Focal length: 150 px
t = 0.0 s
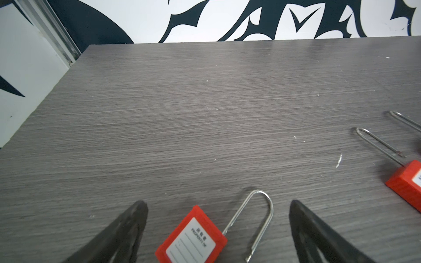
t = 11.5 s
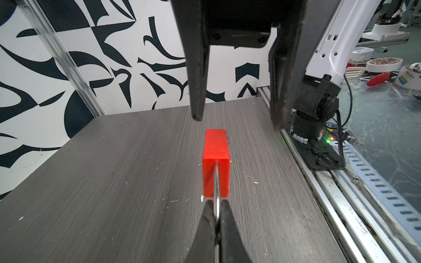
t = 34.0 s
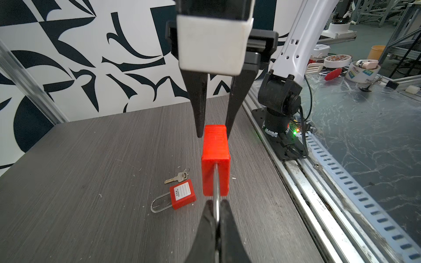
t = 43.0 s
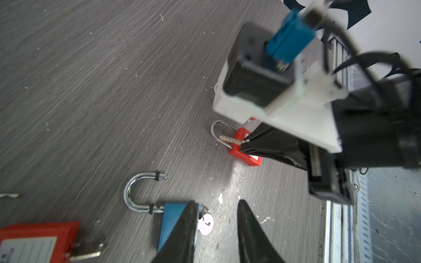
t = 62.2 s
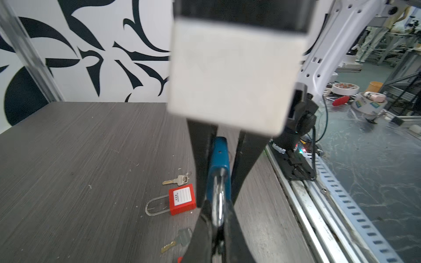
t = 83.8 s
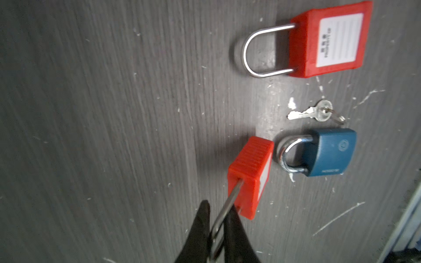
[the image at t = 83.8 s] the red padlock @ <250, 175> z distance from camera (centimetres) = 9.1
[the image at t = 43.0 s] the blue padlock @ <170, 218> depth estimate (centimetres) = 15.3
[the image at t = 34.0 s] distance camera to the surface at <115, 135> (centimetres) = 48.1
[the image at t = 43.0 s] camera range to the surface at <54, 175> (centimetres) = 13.8
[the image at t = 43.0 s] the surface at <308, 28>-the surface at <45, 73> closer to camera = surface at <308, 28>
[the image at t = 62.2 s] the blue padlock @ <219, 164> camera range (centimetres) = 9.4
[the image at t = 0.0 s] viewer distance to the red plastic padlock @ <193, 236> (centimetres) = 12.1
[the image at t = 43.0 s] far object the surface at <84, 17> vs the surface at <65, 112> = surface at <84, 17>
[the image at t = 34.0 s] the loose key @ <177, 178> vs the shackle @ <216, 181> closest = shackle
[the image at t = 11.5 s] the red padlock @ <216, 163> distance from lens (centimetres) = 10.6
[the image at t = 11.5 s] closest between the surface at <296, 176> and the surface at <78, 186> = surface at <296, 176>
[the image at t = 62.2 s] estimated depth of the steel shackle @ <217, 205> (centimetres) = 7.7
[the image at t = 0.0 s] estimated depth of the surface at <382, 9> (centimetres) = 41.0
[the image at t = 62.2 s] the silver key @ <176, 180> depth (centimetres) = 31.4
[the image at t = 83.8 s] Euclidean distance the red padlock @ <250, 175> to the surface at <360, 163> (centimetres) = 16.2
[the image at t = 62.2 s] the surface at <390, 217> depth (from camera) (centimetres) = 27.8
